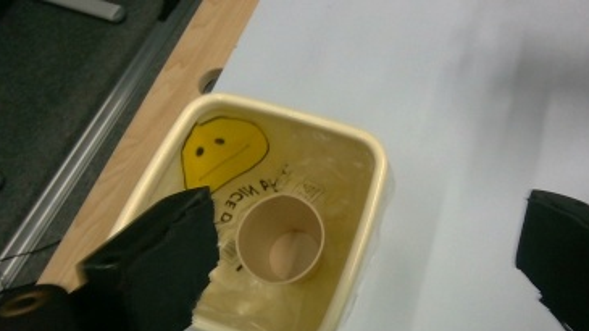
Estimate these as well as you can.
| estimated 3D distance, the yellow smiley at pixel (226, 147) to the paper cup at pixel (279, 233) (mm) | 103 |
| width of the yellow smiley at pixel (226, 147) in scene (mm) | 69 |
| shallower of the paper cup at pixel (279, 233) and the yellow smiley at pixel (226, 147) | yellow smiley |
